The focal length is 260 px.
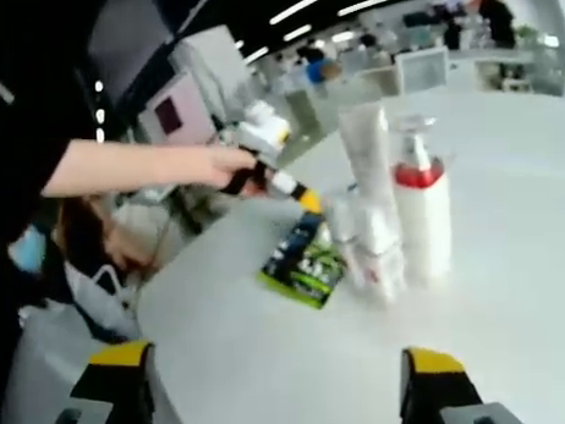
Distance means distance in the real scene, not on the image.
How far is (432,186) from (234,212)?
0.49 metres

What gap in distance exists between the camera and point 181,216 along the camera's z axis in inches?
68.48

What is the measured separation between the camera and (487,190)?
30.1 cm

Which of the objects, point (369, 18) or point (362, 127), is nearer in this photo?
point (362, 127)

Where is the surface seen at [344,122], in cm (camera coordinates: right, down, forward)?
(5.6, -8.2, 22.2)

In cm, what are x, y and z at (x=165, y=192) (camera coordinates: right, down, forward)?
(-28.3, -5.1, 58.6)

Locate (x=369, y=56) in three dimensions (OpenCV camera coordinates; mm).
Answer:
(1376, -2458, 3388)

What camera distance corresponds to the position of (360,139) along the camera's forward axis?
0.22 meters

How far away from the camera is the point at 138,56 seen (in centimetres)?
52.9

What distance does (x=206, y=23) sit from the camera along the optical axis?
12.009ft

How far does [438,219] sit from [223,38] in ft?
16.39

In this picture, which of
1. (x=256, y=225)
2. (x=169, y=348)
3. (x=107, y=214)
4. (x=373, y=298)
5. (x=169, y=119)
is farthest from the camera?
(x=107, y=214)

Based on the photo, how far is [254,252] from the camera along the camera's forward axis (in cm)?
42.8

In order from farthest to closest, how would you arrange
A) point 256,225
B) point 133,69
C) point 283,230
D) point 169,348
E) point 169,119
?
point 169,119
point 133,69
point 256,225
point 283,230
point 169,348

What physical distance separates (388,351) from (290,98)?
3.73 metres

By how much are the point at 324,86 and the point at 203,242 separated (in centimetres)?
259.6

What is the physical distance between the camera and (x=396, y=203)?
22.1cm

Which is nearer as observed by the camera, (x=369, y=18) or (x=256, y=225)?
(x=256, y=225)

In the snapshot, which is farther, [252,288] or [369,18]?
[369,18]

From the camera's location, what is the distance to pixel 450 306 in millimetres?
203

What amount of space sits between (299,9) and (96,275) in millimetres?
5135

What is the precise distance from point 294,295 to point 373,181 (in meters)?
0.17

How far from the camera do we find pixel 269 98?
354.4cm
